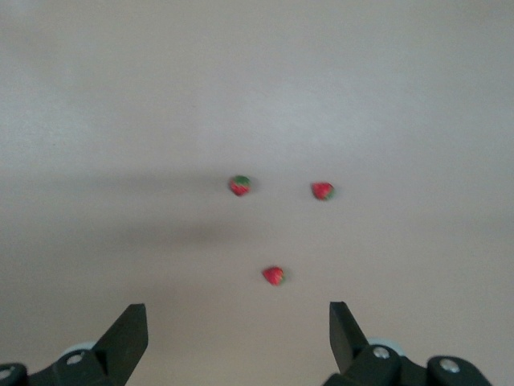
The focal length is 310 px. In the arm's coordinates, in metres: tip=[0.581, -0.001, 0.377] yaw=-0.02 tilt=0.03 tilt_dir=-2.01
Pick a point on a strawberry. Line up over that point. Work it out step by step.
Strawberry: pixel (274, 273)
Spot straight below the gripper: (253, 196)
Gap right in the image ≈ 0.035 m
Gap up in the image ≈ -0.136 m
Image right, in the arm's axes = (cos(yaw), sin(yaw)) = (cos(-0.02), sin(-0.02)) = (1.000, -0.020)
Image up, in the arm's axes = (-sin(yaw), cos(yaw)) = (0.020, 1.000)
Move = gap right × image right + gap up × image up = 0.035 × (1.000, -0.020) + (-0.136) × (0.020, 1.000) = (0.032, -0.137) m
Goal = tip + move = (0.581, -0.001) + (0.032, -0.137) = (0.613, -0.138) m
Distance to move = √(0.032² + (-0.137)²) = 0.141 m
Lined up before moving (within 0.02 m)? 0.141 ≥ 0.02, so no
